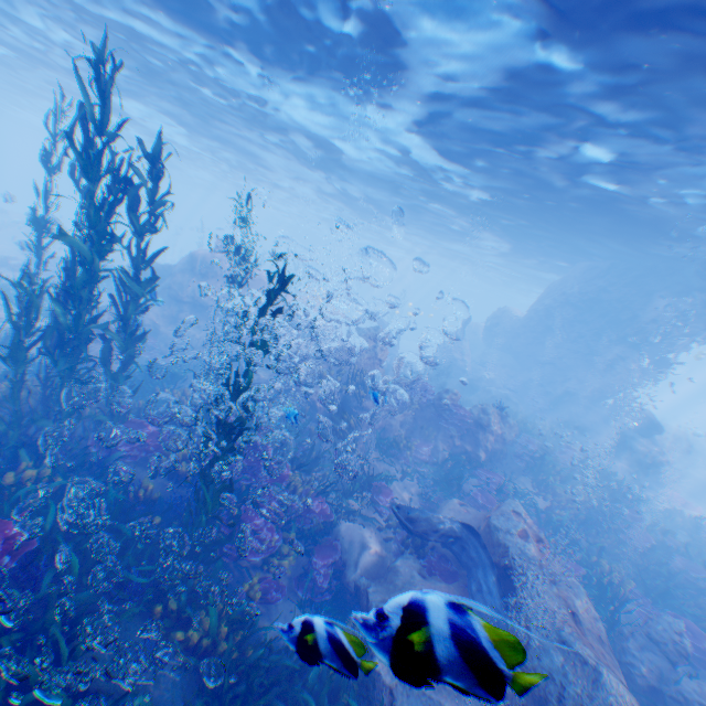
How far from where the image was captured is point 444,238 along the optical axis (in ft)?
108

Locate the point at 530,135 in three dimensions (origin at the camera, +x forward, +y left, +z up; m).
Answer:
(11.86, -5.95, 7.32)

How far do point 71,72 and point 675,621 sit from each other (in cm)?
3597

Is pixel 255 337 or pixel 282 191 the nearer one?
pixel 255 337

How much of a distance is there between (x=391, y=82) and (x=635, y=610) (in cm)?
1767

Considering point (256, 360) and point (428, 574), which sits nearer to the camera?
point (256, 360)

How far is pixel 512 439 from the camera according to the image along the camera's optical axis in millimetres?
16000

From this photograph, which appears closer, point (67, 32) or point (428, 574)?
point (428, 574)

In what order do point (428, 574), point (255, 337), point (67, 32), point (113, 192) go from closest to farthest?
point (255, 337), point (113, 192), point (428, 574), point (67, 32)

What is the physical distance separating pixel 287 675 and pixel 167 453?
220 inches

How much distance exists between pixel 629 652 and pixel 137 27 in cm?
2448

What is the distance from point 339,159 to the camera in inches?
814

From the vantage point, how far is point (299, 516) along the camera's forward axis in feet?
30.8

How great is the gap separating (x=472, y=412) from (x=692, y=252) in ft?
45.5

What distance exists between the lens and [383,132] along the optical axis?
1534cm

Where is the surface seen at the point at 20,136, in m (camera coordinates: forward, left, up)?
(70.12, 66.07, 43.06)

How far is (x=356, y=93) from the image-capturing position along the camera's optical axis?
12.9 m

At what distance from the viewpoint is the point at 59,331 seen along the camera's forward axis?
7.65m

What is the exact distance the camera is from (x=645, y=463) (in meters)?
21.3

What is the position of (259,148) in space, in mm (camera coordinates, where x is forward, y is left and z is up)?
(23797, 6284, 13795)

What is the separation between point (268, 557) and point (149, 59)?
68.0 feet

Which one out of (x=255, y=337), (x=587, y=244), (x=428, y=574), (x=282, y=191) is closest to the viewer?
(x=255, y=337)

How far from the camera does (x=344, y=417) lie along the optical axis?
13359 mm
